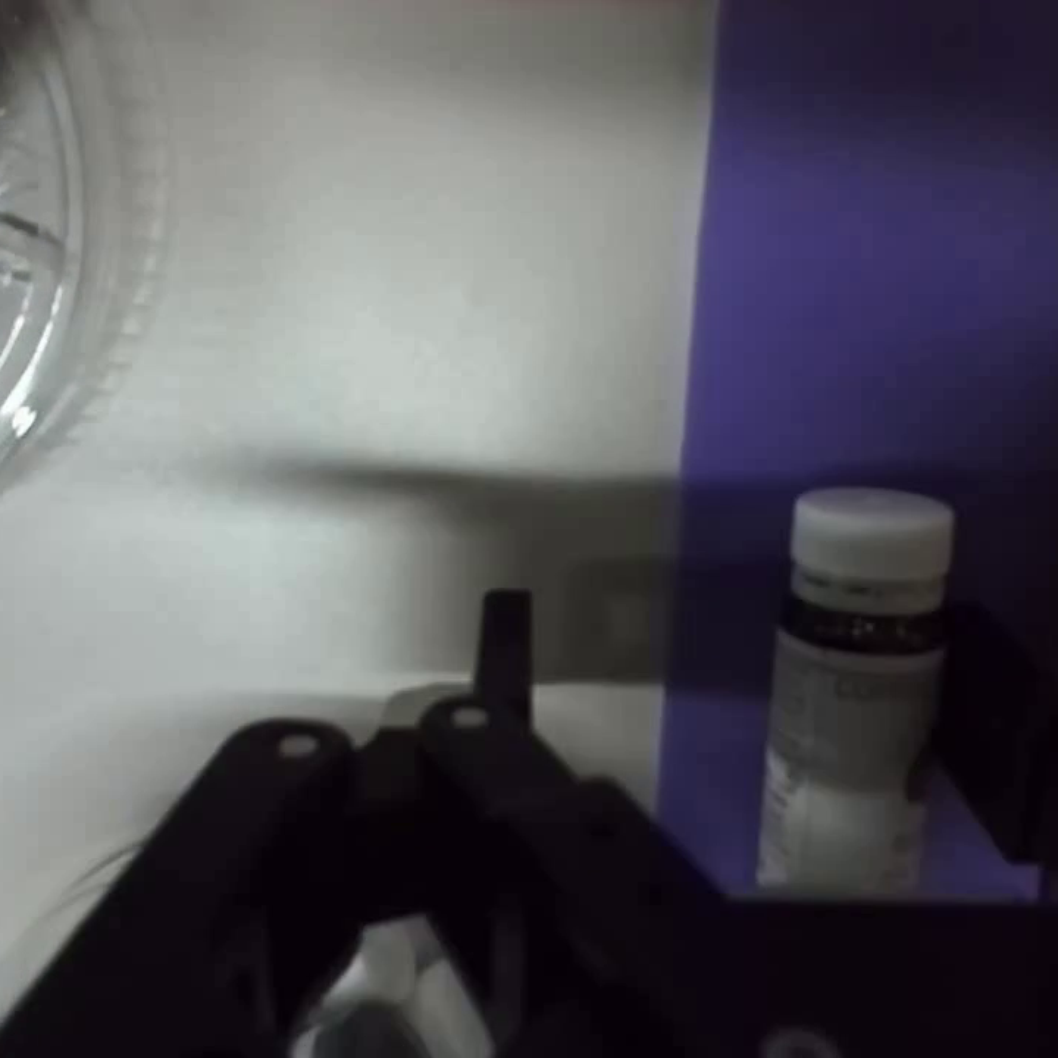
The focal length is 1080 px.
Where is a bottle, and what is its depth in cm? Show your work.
Pixel: (861, 614)
Edges: (774, 686), (934, 701)
Size in the image = sqrt((934 - 774)**2 + (701 - 686)**2) = 161 px
True size ~ 2.3 cm
Depth = focal length * true size / size in the image = 1080 * 2.3 / 161 = 15.4 cm
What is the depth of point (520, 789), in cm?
10.4
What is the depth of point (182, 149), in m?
0.157
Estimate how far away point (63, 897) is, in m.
0.190
